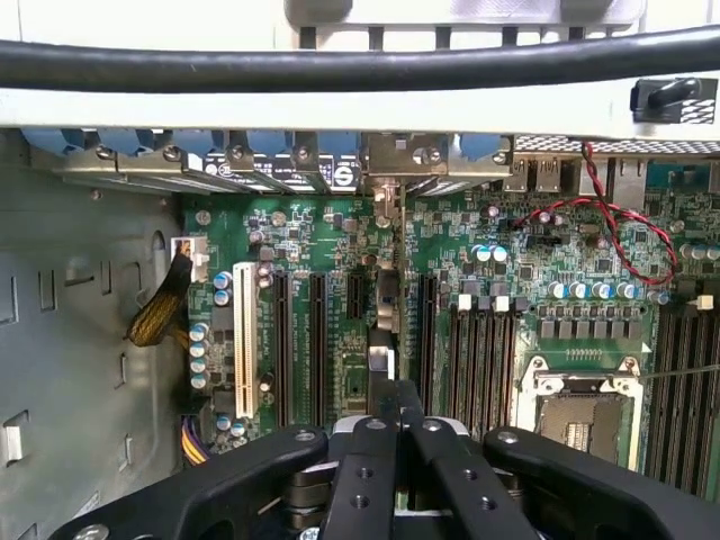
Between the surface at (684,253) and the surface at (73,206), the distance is 30.7 cm.
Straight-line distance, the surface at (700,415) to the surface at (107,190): 34.4 cm.
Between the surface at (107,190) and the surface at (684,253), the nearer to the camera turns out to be the surface at (107,190).
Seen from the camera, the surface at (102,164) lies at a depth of 13.4 cm.
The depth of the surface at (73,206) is 15.8 cm.
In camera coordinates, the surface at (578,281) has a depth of 25.4 cm.
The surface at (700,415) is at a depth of 26.6 cm.
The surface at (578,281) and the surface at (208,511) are 23.5 cm apart.
